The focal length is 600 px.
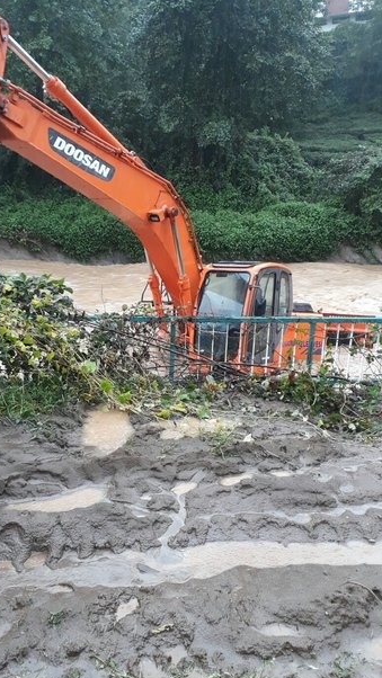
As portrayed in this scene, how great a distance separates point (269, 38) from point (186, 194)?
655 cm

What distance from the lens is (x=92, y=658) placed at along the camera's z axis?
2.93 metres

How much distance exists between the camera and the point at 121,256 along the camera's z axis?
22.8 m

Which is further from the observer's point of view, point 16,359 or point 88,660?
point 16,359

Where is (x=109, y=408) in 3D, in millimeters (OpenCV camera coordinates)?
(-761, 650, 5663)

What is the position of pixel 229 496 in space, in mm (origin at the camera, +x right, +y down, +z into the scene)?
(275, 1128, 4332)

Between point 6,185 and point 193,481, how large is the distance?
2366 cm

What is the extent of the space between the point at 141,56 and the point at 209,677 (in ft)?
78.6

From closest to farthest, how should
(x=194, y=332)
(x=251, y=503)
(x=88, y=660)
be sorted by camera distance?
(x=88, y=660), (x=251, y=503), (x=194, y=332)

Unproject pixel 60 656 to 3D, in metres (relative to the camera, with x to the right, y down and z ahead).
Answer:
(-0.64, 1.55, 2.94)

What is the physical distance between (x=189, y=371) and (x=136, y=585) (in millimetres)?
3234

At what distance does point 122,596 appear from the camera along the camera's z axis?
3316 mm

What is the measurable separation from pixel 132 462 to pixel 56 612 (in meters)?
1.61

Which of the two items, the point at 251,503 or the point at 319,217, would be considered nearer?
the point at 251,503

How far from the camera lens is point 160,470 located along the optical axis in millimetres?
4648

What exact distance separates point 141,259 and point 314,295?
25.2 ft

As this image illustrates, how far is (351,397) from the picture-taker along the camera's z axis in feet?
20.1

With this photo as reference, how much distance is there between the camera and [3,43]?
245 inches

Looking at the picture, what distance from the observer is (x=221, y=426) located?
530 centimetres

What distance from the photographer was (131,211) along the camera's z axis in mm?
7120

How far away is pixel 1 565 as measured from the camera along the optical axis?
3.65 meters

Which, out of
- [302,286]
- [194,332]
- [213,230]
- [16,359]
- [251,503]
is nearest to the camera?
[251,503]

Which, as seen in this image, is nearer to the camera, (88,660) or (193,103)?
(88,660)
